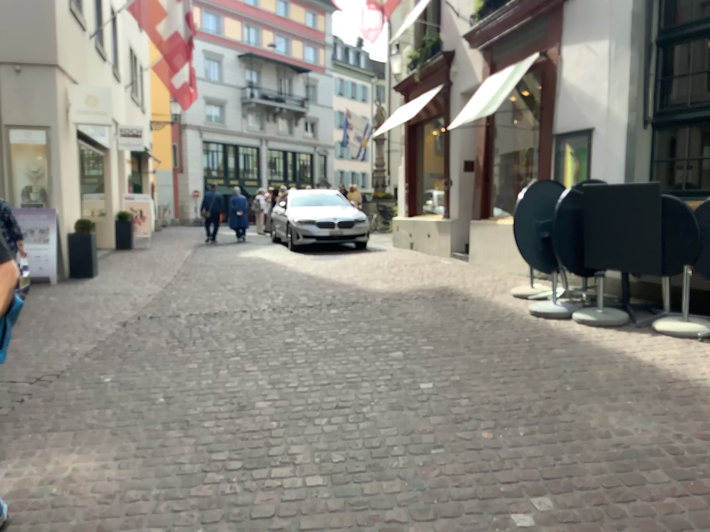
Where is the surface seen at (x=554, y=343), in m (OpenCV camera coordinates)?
(1.59, 0.60, 4.53)

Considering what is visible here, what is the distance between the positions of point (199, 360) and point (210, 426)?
1.39 meters

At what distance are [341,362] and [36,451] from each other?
2048 millimetres

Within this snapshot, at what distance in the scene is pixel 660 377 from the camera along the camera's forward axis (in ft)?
12.0

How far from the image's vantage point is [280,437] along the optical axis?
3.07m

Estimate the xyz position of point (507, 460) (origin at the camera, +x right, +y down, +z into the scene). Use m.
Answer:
(0.73, 0.89, 2.69)

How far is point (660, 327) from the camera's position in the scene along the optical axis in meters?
4.84

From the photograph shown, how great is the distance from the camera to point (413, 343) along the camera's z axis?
476 cm

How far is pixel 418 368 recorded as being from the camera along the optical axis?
161 inches

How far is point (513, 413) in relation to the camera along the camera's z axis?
3225 millimetres

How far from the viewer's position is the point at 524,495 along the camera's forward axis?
239cm

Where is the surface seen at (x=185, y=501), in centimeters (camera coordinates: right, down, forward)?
(-70, 101, 251)

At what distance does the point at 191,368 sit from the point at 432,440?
2152mm

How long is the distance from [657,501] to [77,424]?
9.78 ft

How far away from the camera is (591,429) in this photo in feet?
9.72

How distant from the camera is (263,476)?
2.68 metres
